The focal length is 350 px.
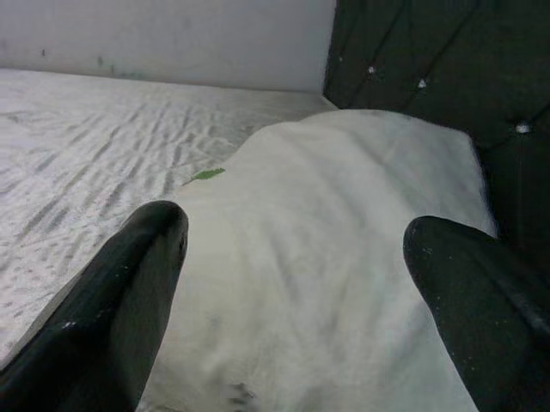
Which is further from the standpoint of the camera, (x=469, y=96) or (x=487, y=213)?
(x=469, y=96)

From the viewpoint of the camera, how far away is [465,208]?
1.018 feet

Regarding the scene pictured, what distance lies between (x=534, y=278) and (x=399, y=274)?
0.469 feet

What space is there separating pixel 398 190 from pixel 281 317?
0.13 m

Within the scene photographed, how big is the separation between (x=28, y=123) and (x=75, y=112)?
0.12 meters

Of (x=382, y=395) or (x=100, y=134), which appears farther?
(x=100, y=134)

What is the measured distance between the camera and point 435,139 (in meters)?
0.43

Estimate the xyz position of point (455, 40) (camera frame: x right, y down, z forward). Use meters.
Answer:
(0.325, -0.302, 0.637)

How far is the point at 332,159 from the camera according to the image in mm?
314

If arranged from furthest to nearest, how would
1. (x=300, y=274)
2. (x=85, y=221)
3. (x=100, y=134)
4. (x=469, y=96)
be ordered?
(x=100, y=134) → (x=469, y=96) → (x=85, y=221) → (x=300, y=274)

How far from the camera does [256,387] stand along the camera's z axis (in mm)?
196

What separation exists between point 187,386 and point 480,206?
0.995ft

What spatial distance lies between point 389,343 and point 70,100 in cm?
106.6

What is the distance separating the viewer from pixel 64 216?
1.562ft

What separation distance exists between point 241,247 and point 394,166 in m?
0.17

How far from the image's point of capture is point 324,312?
196mm

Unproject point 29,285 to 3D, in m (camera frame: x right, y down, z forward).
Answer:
(-0.255, 0.082, 0.360)

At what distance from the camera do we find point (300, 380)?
7.27 inches

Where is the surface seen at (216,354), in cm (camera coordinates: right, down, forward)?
(-3.6, 8.9, 20.8)

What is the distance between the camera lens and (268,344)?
0.647ft

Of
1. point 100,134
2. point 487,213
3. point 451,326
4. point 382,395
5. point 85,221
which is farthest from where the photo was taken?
point 100,134

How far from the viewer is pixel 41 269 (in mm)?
381

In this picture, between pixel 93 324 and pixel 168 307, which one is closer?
pixel 93 324
